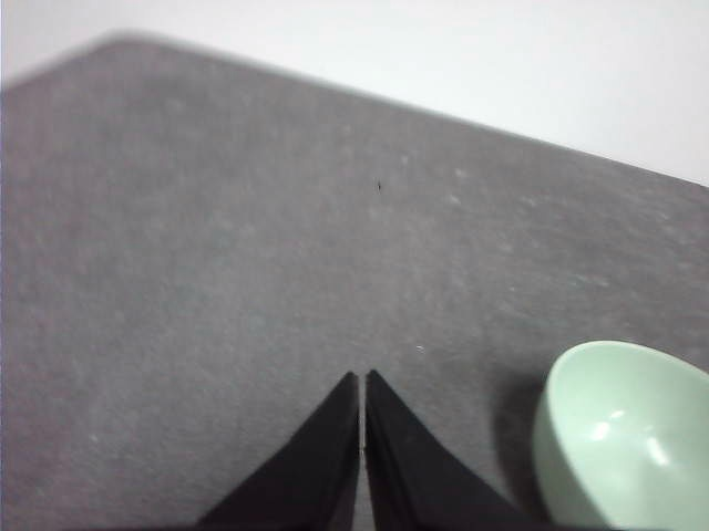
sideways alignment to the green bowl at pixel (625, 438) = Right 5.7 inches.
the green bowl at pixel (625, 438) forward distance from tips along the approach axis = 4.9 inches.
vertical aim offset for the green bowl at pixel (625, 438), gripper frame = Down 4.6 inches.
